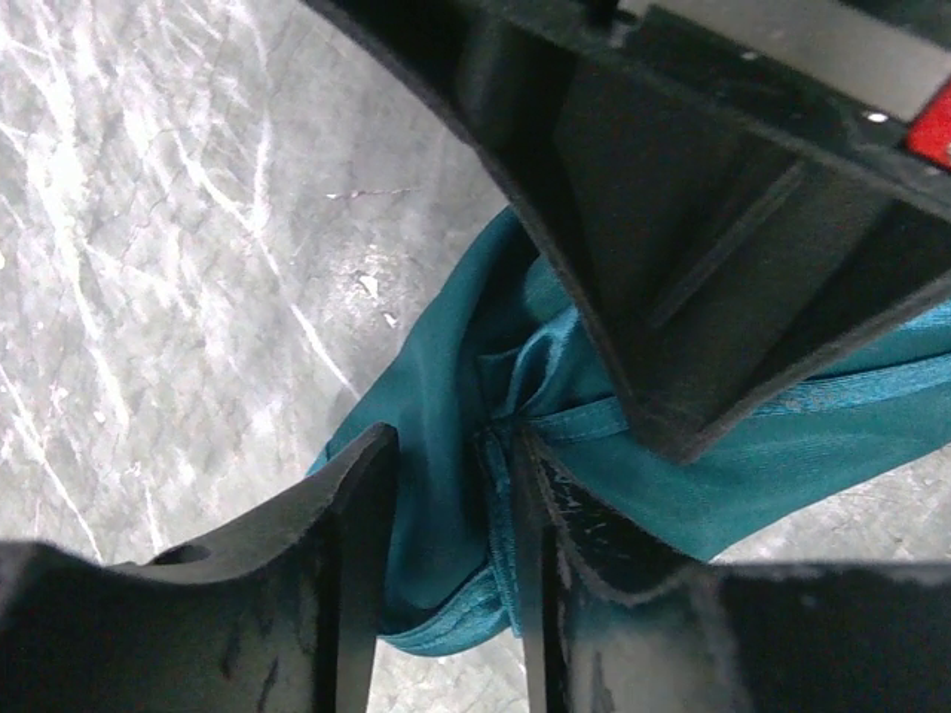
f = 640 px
How much does the wrist need to advance for the fingertips to be even with the cloth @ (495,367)? Looks like 0.9 cm.
Does the extended centerline of the gripper come within 0.71 cm of the cloth? Nope.
